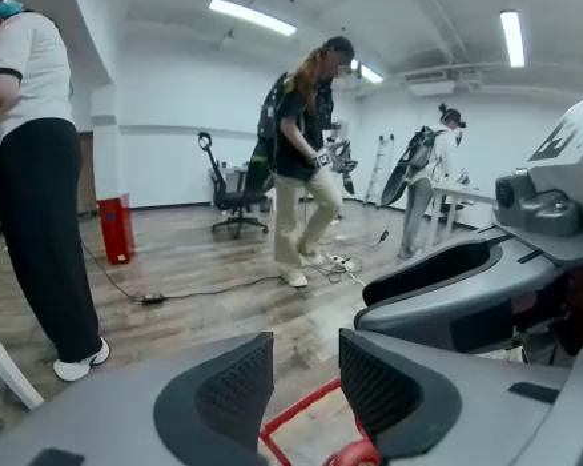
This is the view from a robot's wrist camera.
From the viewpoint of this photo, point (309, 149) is 1.029 metres away.
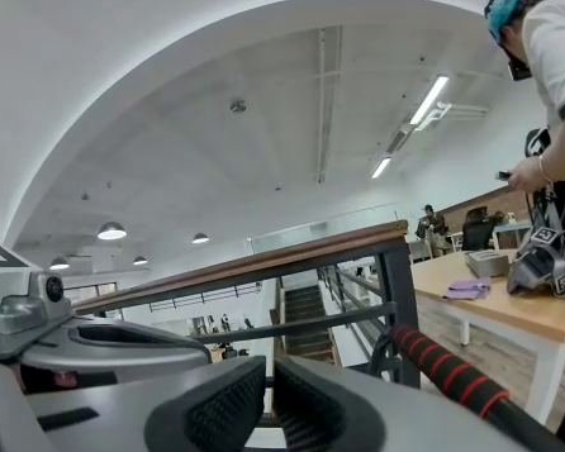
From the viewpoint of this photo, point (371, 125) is 3.960 metres away.
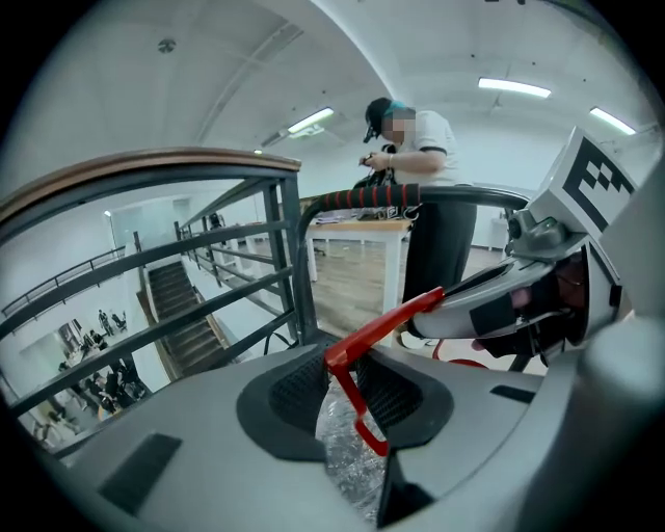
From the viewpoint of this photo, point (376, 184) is 0.884 metres away.
